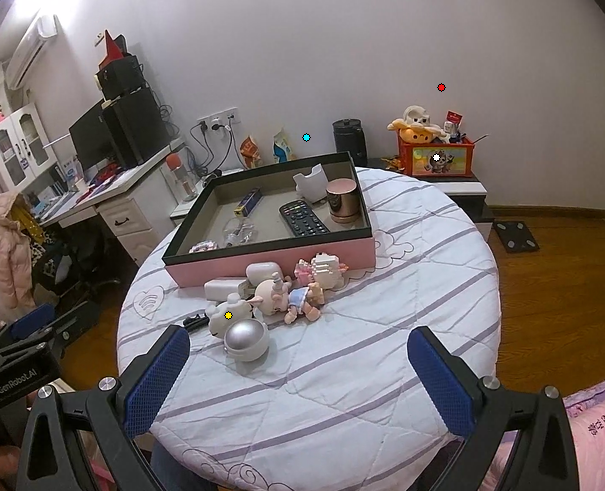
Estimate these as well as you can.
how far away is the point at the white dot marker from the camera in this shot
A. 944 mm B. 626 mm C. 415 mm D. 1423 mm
A
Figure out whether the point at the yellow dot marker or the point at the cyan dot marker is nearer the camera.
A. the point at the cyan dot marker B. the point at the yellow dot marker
B
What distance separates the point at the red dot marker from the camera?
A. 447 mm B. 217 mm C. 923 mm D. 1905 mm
C
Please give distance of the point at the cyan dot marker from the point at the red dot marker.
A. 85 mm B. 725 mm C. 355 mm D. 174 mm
B
